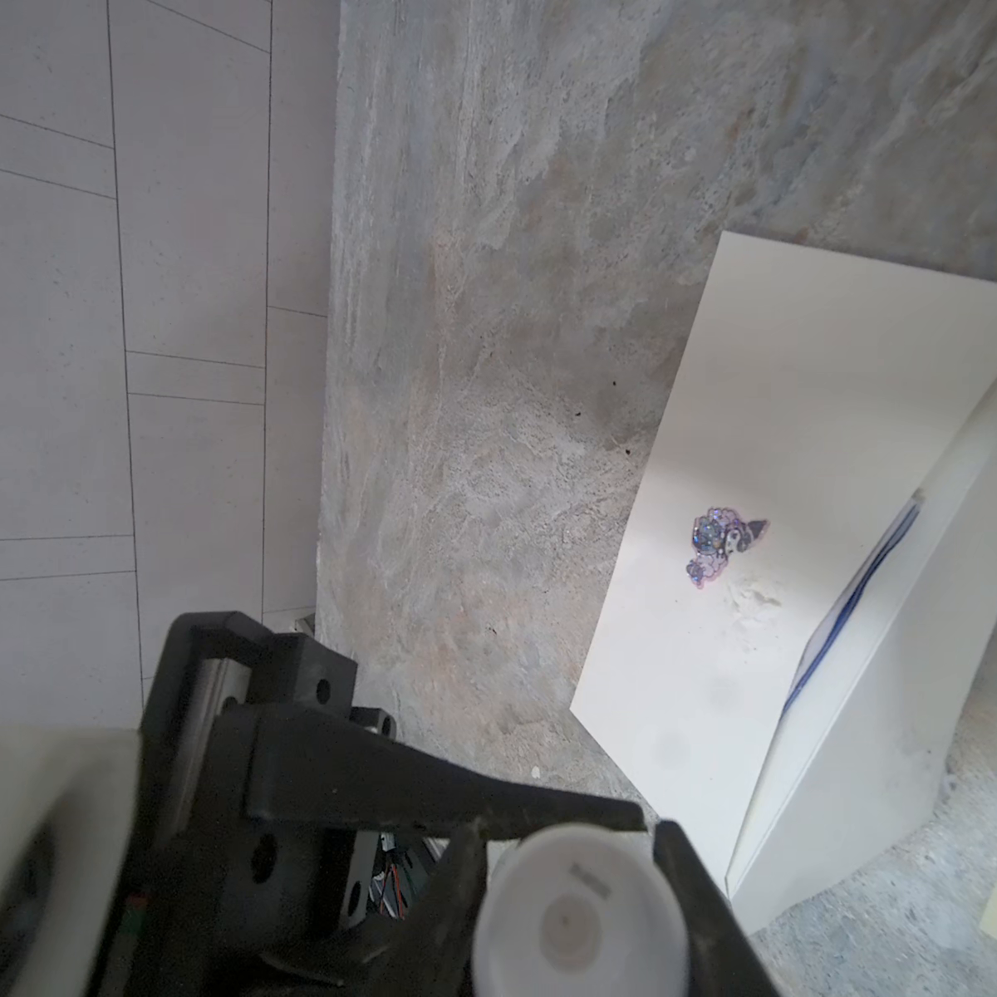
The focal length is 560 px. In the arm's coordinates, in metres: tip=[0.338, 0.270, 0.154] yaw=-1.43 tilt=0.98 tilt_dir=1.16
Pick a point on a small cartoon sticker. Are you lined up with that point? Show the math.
Small cartoon sticker: pixel (726, 534)
Where the gripper would land if lowered vertically: (880, 700)
Offset right in the picture: about -0.056 m
Offset up in the picture: about 0.049 m
Picture right, in the arm's axes = (cos(yaw), sin(yaw)) = (cos(-1.43), sin(-1.43)) = (0.140, -0.990)
Picture up, in the arm's axes = (-sin(yaw), cos(yaw)) = (0.990, 0.140)
Move = offset right * picture right + offset up * picture up = -0.056 * (0.140, -0.990) + 0.049 * (0.990, 0.140) = (0.041, 0.062) m
Target = tip + move = (0.338, 0.270) + (0.041, 0.062) = (0.379, 0.332) m
Length of the move = sqrt(0.041^2 + 0.062^2) = 0.074 m
Lined up (within 0.02 m)? 0.074 >= 0.02, so no
